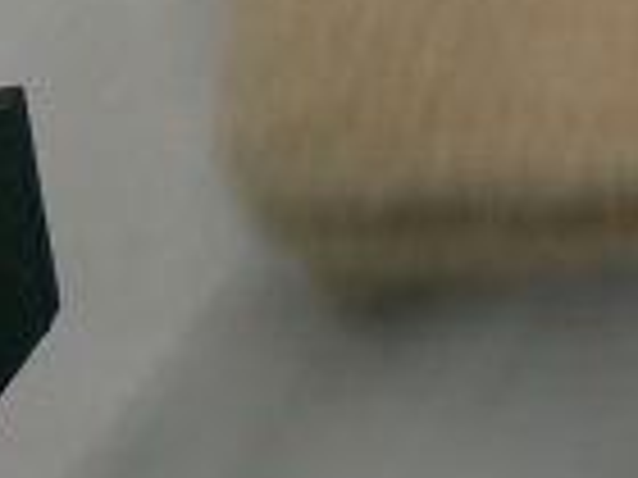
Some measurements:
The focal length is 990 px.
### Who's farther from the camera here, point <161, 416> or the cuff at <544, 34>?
Point <161, 416>.

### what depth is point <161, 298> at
Approx. 13.5 cm.

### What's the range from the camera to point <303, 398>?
Approx. 12.9 cm.

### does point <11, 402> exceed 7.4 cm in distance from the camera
Yes.

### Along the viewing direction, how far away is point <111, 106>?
Approx. 14.5 cm.

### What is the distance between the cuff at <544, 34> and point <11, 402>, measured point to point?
Approx. 8.1 cm.

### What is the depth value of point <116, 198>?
Approx. 14.0 cm.

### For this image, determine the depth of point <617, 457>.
Approx. 12.3 cm.

